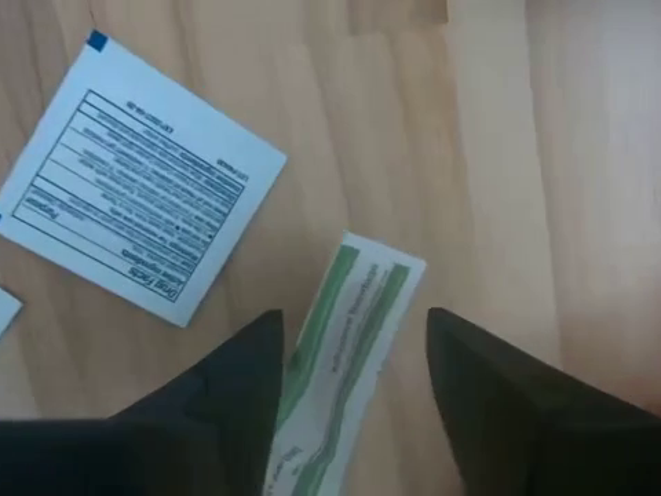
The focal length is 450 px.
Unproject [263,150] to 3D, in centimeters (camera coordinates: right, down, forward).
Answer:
(-1.6, -2.3, 10.8)

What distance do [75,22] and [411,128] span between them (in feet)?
0.267

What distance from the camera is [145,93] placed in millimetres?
100

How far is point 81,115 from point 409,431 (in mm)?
117

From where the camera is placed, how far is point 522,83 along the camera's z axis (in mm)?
122

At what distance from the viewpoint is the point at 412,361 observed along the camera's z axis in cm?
12.5

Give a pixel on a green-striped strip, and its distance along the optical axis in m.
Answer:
(346, 338), 0.112 m

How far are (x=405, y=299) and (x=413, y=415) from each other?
0.113 ft

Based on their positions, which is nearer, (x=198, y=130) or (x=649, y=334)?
(x=198, y=130)

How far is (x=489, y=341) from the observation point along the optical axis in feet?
0.282

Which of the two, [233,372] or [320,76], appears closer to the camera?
[233,372]

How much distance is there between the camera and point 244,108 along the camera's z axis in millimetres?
106

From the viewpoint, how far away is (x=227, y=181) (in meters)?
0.106

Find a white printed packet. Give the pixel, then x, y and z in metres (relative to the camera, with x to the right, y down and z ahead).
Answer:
[135,193], at (-0.045, -0.013, 0.102)

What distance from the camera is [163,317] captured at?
107mm

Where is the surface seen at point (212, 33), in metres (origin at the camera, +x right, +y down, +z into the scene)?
(-0.027, -0.049, 0.102)

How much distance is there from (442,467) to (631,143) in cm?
11.0

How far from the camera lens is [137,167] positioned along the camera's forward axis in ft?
0.331

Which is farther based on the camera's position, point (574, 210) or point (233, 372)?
point (574, 210)
